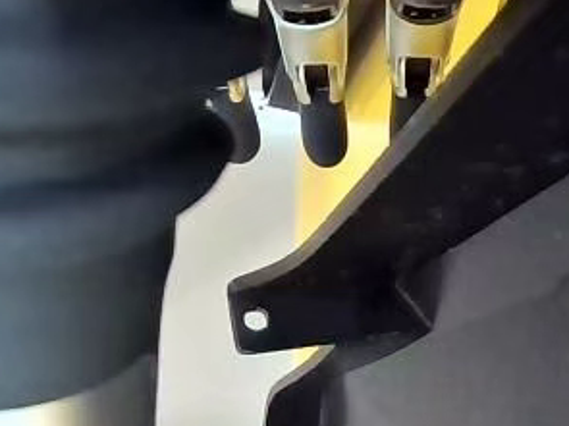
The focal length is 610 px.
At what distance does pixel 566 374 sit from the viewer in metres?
0.137

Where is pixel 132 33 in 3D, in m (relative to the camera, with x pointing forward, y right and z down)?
(0.056, -0.013, -0.015)

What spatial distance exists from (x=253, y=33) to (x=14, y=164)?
1.06 inches

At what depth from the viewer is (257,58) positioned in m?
0.069

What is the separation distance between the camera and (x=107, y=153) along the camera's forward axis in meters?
0.062

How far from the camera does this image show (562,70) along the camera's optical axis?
0.094 meters

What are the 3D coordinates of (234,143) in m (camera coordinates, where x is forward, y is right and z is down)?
(0.076, -0.006, -0.008)

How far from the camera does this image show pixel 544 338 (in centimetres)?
14.4

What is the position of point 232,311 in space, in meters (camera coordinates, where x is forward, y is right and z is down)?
(0.171, -0.014, 0.027)

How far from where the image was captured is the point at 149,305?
7.9 cm

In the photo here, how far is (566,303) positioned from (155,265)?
104mm

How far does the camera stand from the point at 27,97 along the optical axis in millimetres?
55

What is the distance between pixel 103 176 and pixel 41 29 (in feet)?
0.049

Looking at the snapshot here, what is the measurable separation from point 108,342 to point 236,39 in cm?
3.9

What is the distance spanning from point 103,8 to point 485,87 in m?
0.064

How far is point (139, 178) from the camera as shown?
0.065 m

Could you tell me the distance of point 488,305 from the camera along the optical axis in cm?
16.4
